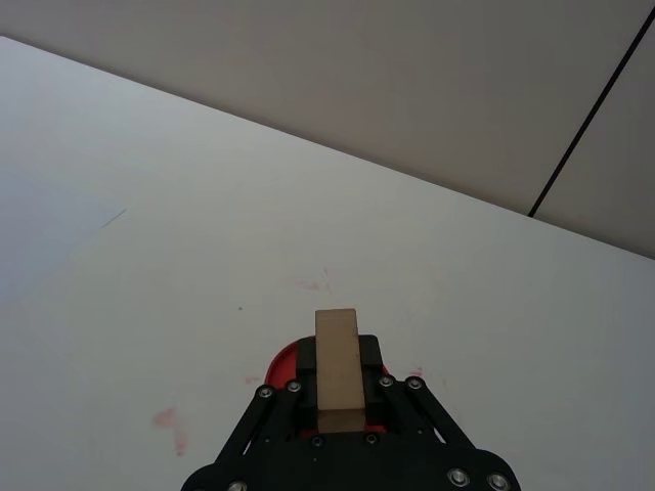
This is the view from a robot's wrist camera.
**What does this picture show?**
A black gripper holds a wooden block above a white surface with some faint red marks, and part of a round red object shows behind the gripper.

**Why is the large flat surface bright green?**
The surface isn't green; it is white.

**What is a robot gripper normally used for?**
It is used for grasping and moving objects.

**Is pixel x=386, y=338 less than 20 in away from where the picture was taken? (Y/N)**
Y

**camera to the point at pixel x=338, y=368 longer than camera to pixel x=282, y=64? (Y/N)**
N

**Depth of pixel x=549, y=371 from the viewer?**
roughly 10 in

